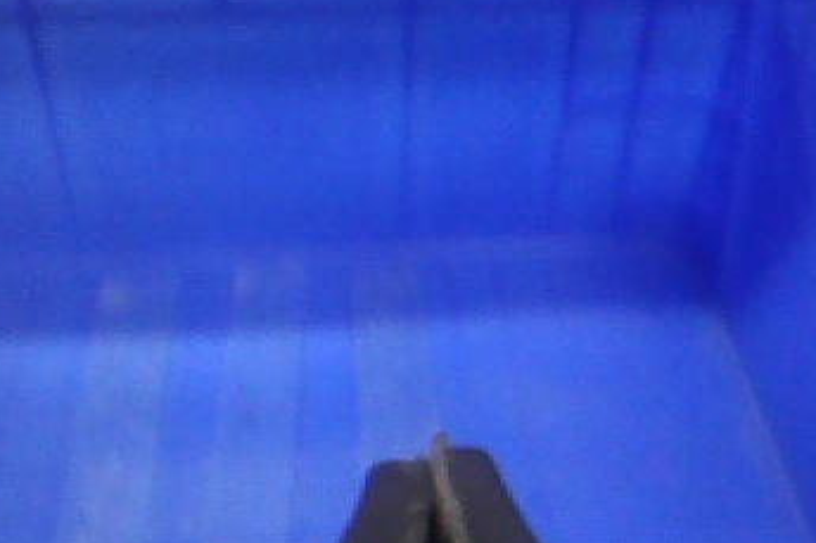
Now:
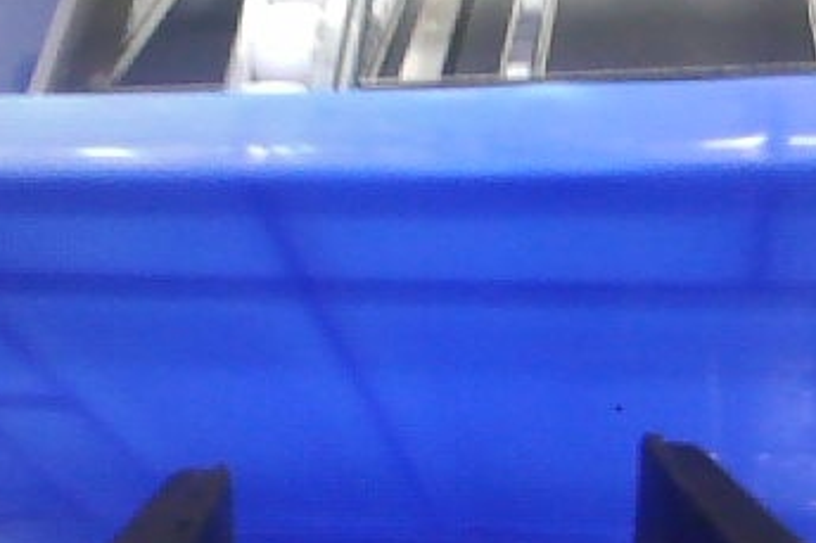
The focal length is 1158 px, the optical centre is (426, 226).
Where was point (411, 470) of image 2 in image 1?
[70, 185]
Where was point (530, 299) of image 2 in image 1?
[128, 22]
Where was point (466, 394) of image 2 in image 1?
[100, 104]
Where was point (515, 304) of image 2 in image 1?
[122, 25]
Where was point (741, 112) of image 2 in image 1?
out of view
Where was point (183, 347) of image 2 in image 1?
out of view
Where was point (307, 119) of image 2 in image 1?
out of view
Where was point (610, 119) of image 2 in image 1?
out of view
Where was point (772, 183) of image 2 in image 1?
out of view
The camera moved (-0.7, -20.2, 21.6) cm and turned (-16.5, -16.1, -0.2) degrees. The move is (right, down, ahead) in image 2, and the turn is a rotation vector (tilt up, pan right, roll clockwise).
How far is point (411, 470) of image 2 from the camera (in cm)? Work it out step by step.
In image 1: (70, 185)
Lens distortion: small
With the camera's turn undone = (70, 185) rotated by (16.5, 16.1, 0.2) degrees = (399, -155)
Disparity in y = -155 − 470 = -625 px
Pixels from centre = -155 − 226 = -381 px
Depth = (focal length × move down − pixels from centre × move ahead) / disparity = (1158 × (-20.2) − (-381) × 21.6) / (-625) = (-23391.6 − (-8229.6)) / (-625) = -15162 / (-625) = 24.3 cm
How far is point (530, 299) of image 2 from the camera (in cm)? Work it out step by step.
In image 1: (128, 22)
Lens distortion: small
With the camera's turn undone = (128, 22) rotated by (16.5, 16.1, 0.2) degrees = (451, -340)
Disparity in y = -340 − 299 = -639 px
Pixels from centre = -340 − 226 = -566 px
Depth = (focal length × move down − pixels from centre × move ahead) / disparity = (1158 × (-20.2) − (-566) × 21.6) / (-639) = (-23391.6 − (-12225.6)) / (-639) = -11166 / (-639) = 17.5 cm
